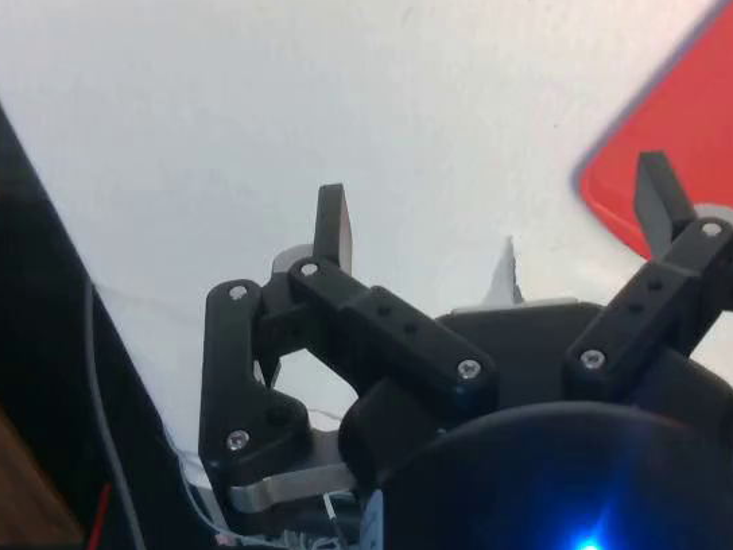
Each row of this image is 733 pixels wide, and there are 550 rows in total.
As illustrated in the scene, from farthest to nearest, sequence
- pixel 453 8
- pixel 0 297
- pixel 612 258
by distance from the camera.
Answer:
pixel 0 297 > pixel 612 258 > pixel 453 8

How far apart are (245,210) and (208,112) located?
96 mm

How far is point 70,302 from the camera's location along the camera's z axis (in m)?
1.79

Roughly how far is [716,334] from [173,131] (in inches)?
20.66

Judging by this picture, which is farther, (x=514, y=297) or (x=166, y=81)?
(x=514, y=297)

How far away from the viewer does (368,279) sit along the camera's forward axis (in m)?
0.73

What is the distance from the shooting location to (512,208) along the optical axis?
673 mm

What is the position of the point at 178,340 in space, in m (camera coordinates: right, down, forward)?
(-0.184, 0.064, 0.803)

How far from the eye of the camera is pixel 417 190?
26.09 inches

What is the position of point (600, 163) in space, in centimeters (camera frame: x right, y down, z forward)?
(18.0, -8.6, 63.4)

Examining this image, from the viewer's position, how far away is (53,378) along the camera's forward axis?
1.91 metres

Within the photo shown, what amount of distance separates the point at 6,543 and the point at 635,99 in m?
1.24

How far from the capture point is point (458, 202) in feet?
2.20

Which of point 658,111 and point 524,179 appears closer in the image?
point 658,111

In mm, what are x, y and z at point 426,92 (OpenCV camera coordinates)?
(44, -133, 599)

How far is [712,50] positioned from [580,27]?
93mm

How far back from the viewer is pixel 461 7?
554 mm

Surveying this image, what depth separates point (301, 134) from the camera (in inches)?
24.71

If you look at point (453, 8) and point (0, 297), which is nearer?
point (453, 8)

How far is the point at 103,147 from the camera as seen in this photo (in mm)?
642

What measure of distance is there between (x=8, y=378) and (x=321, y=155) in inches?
59.25

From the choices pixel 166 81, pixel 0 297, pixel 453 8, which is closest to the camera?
pixel 453 8

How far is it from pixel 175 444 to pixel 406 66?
54.4 centimetres
